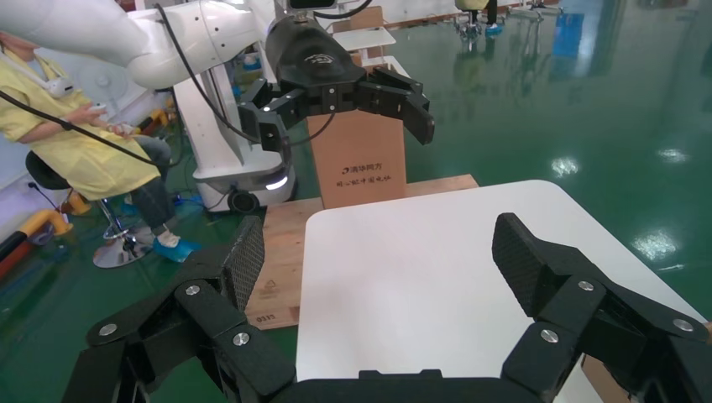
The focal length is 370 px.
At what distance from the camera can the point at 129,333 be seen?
0.086 metres

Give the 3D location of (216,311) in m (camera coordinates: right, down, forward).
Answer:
(-0.035, 0.026, 0.090)

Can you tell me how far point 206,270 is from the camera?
0.359 feet

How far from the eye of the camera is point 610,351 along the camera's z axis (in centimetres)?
9.7

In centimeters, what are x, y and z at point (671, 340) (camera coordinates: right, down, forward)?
(7.1, 3.1, 8.2)

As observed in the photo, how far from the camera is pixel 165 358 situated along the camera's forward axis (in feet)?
0.313

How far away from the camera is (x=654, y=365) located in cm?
8.7

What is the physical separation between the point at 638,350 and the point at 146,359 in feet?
0.405

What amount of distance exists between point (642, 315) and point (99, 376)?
4.92 inches

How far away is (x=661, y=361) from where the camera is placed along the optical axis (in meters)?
0.084

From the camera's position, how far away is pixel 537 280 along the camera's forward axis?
11.5 cm

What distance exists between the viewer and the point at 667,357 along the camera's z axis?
0.082 m

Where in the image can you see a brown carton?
(358,164)
